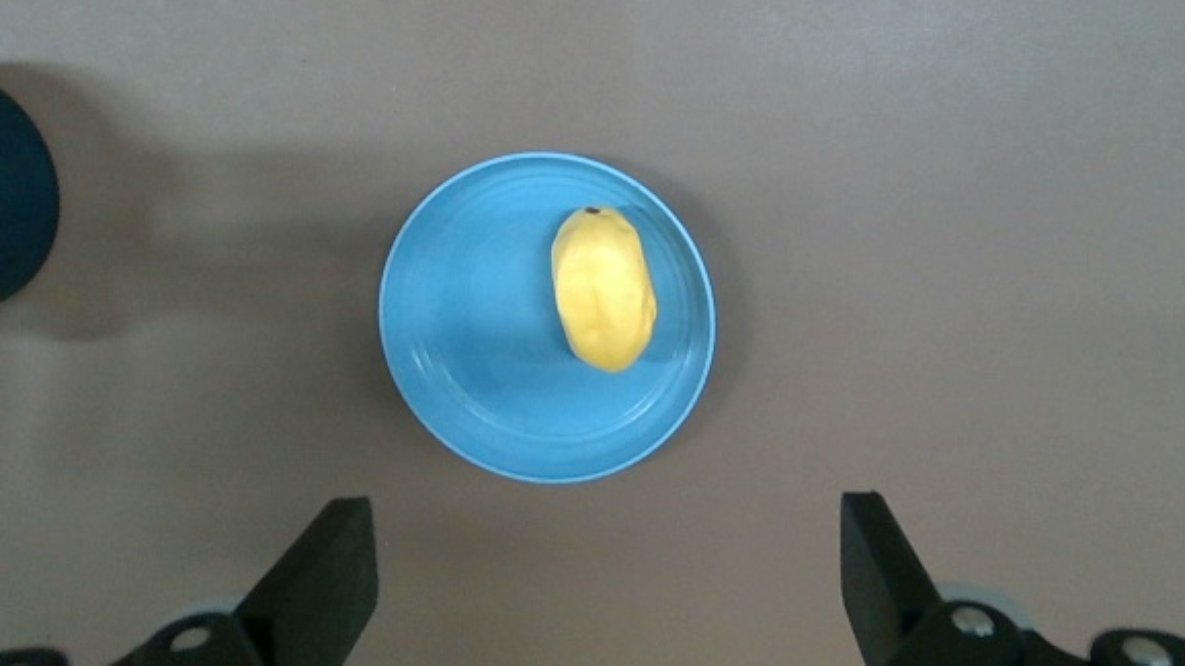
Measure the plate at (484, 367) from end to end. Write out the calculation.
Physical span ~ 19.7 cm
Endpoints: (427, 197), (668, 438)
Span in the image = sqrt((668 - 427)**2 + (438 - 197)**2) = 341 px
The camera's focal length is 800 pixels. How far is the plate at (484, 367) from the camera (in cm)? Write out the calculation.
Depth = focal length * physical span / span in the image = 800 * 19.7 / 341 = 46.2 cm
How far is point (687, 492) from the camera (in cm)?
49.3
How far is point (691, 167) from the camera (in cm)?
46.2
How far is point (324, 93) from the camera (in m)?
0.474
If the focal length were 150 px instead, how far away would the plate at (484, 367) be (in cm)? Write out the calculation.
Depth = focal length * physical span / span in the image = 150 * 19.7 / 341 = 8.7 cm
